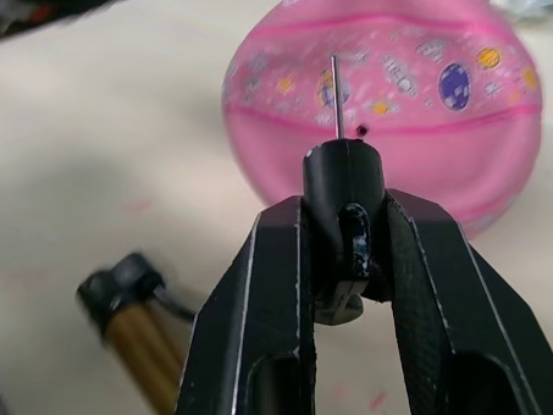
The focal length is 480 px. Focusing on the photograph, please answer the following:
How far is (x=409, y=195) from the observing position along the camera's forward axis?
92 mm

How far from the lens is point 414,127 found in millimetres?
234

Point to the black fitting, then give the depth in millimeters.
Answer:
(336, 200), 89 millimeters

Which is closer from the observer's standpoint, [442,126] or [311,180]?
[311,180]

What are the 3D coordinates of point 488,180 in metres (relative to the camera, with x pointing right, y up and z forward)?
(0.095, 0.012, 0.207)

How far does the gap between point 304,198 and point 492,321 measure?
46 millimetres

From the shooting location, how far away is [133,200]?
0.354 metres

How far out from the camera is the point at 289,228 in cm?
7.9

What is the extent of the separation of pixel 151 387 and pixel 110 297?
0.182 feet

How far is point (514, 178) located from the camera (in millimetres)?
202

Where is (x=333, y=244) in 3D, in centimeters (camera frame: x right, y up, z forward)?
(1.0, -0.7, 8.6)

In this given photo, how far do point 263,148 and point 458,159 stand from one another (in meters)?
0.098

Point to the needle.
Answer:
(337, 104)

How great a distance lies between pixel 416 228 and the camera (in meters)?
0.075

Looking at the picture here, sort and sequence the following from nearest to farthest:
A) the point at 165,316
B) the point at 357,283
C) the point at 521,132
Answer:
the point at 357,283 < the point at 521,132 < the point at 165,316

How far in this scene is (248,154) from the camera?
0.247 m

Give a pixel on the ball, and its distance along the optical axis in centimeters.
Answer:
(419,97), 23.3 centimeters

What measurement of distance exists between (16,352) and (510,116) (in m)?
0.281

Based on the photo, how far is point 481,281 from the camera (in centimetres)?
6.6

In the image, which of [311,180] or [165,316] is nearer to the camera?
[311,180]
